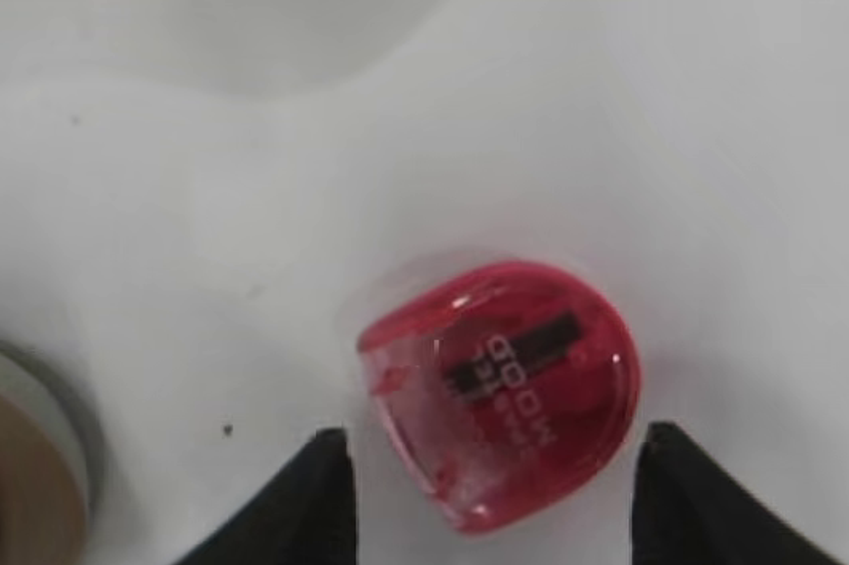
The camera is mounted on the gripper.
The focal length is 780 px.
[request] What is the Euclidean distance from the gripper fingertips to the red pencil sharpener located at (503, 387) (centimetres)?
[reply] ~1.1 centimetres
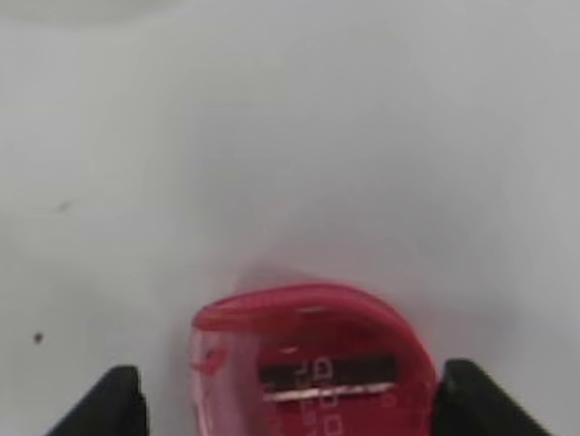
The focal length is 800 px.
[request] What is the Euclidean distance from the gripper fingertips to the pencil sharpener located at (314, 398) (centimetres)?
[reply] ~0.8 centimetres
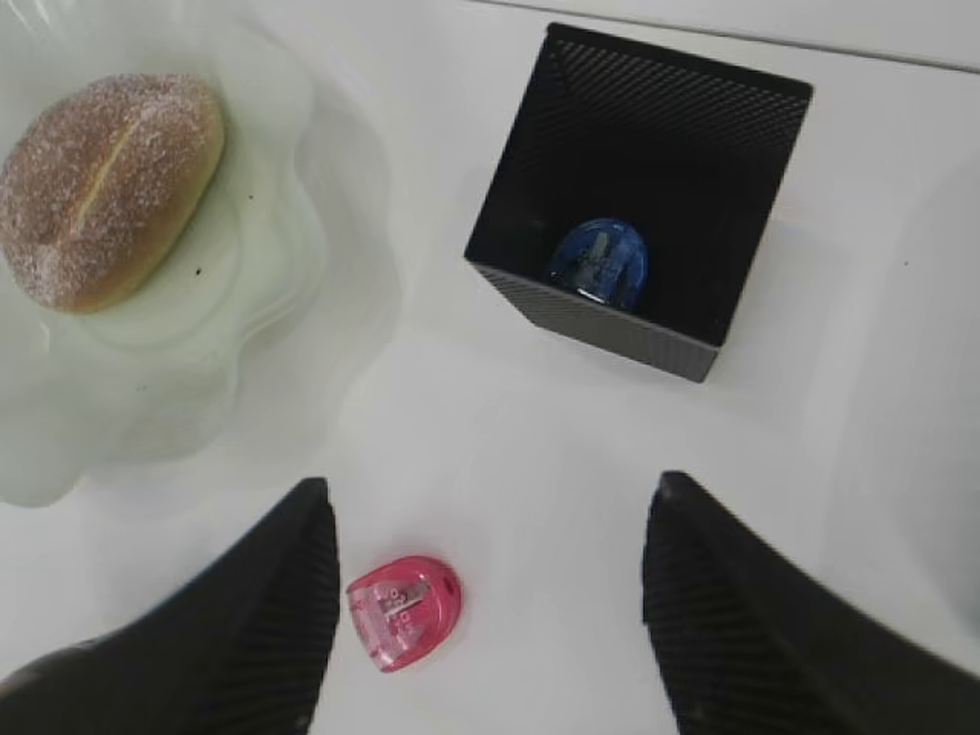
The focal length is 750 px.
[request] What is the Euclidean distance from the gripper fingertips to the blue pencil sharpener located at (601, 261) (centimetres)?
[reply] ~17.1 centimetres
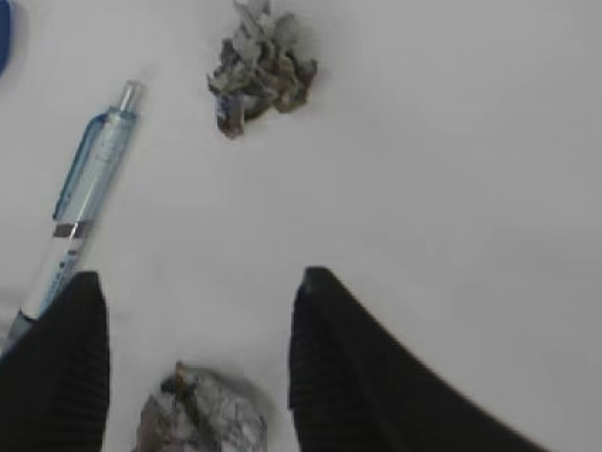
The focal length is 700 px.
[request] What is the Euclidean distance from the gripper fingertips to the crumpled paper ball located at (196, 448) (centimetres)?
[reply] ~14.6 centimetres
